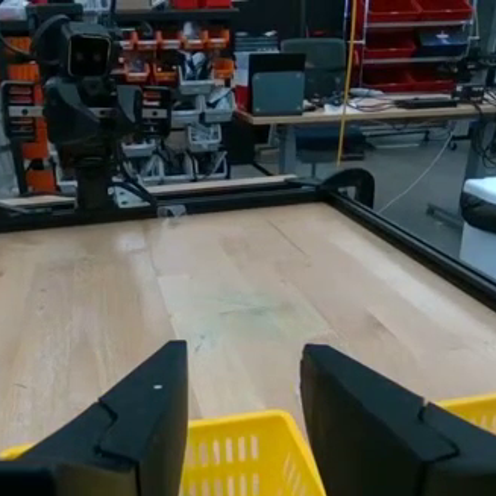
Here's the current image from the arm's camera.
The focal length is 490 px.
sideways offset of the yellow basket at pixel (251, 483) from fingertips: right 0.020 m
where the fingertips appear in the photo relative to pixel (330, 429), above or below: above
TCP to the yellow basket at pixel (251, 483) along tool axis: 0.121 m
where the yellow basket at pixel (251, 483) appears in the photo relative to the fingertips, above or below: below
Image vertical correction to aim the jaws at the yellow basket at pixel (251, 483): down
